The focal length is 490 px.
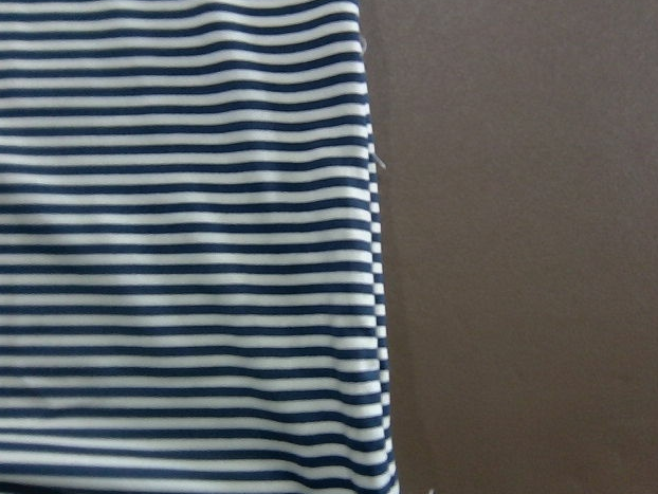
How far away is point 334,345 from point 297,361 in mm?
12

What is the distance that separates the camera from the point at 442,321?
0.153 m

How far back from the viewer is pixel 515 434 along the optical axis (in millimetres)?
150

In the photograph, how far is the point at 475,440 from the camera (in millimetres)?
150

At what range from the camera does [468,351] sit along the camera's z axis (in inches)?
5.99

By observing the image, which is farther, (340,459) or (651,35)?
(651,35)

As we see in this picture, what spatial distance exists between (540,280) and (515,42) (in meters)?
0.078

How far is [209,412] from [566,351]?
0.111m

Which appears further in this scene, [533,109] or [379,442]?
[533,109]

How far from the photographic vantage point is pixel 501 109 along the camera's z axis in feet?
0.517

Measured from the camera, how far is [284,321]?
14.6 centimetres

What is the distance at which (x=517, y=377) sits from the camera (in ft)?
0.498

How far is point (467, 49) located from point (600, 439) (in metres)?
0.130

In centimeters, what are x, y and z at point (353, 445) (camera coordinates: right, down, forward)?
(0.7, 5.6, 13.8)

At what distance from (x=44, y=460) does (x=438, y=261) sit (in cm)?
12.9

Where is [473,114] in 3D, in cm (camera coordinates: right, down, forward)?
(4.7, -4.3, 15.7)

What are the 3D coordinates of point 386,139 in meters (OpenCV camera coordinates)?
(0.019, -0.035, 0.157)

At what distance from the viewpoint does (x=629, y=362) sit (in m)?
0.153

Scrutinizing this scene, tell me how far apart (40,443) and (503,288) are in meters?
0.145

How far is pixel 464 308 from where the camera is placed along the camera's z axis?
15.3 centimetres

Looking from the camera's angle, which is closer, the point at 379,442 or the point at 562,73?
the point at 379,442
